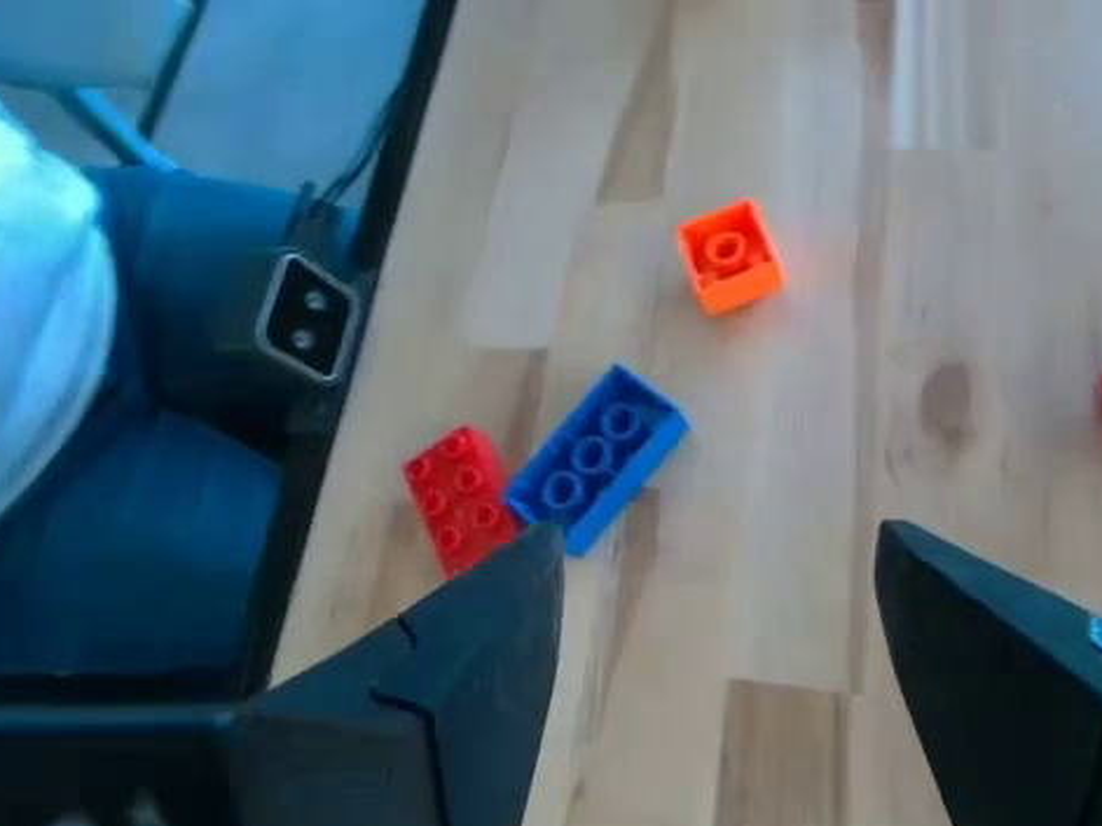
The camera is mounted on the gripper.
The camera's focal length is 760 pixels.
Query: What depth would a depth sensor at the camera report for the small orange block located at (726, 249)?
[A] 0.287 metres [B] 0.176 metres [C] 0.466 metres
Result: A
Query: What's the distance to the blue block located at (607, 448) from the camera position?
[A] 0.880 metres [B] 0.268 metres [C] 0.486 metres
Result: B
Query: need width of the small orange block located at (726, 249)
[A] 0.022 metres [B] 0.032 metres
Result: B
